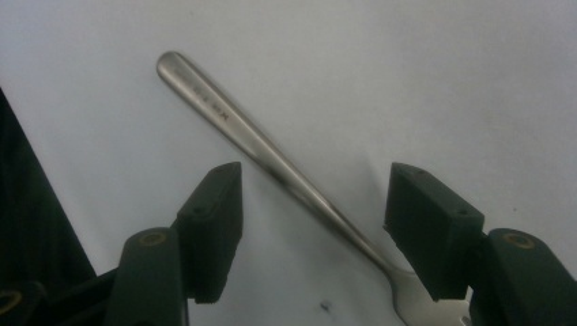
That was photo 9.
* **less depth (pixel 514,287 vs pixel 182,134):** pixel 514,287
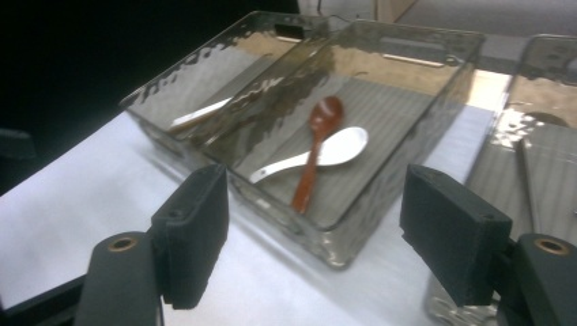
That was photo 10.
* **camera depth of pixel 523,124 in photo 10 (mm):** 299
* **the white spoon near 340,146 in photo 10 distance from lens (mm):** 312
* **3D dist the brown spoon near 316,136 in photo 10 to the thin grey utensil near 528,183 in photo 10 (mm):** 199
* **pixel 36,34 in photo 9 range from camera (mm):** 127
